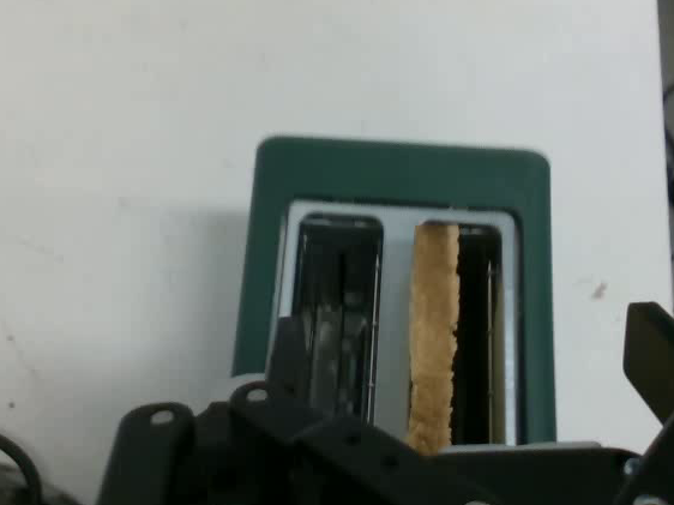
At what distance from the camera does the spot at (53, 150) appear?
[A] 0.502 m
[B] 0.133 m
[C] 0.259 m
A

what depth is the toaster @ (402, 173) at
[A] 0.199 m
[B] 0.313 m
B

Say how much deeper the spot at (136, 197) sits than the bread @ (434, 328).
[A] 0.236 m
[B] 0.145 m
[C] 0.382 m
A

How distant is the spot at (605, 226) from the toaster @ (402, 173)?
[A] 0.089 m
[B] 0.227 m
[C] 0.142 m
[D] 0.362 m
B

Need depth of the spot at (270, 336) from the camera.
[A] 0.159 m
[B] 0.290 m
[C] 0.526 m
B

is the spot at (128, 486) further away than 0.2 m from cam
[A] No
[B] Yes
A

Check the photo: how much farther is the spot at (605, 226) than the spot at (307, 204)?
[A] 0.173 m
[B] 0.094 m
A

